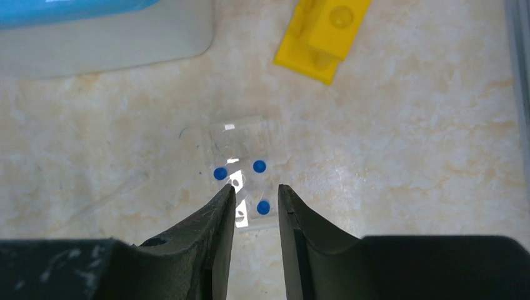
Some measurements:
Question: Sideways distance, fingertips to the blue lid seen at column 22, row 12? A rough figure will do.
Answer: 6 inches to the left

Question: How much more forward travel do the fingers need to be level with the blue lid seen at column 22, row 12? A rough figure will do.
Answer: 4 inches

